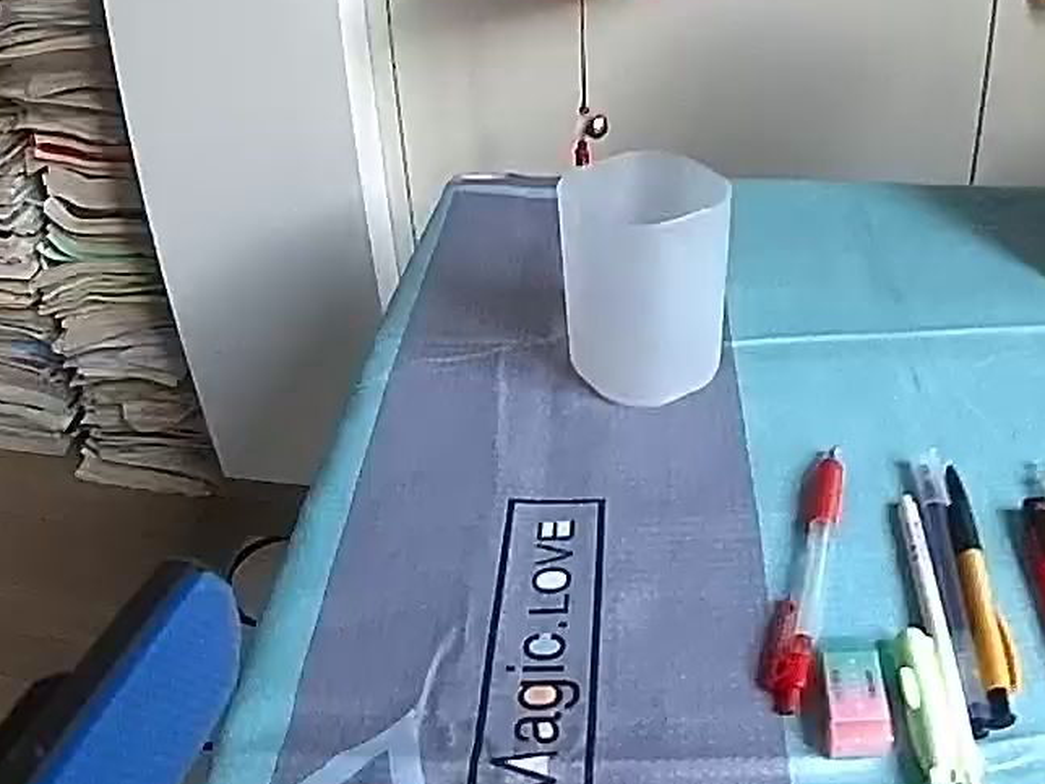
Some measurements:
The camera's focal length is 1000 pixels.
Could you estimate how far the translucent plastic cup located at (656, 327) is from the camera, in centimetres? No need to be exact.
approx. 44 centimetres
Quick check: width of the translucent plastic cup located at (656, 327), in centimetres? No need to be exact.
approx. 7 centimetres
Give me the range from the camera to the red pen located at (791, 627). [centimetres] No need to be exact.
approx. 34 centimetres
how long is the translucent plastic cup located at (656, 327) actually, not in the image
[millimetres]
approx. 117 millimetres
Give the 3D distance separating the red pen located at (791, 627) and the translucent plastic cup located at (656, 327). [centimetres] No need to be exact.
approx. 15 centimetres
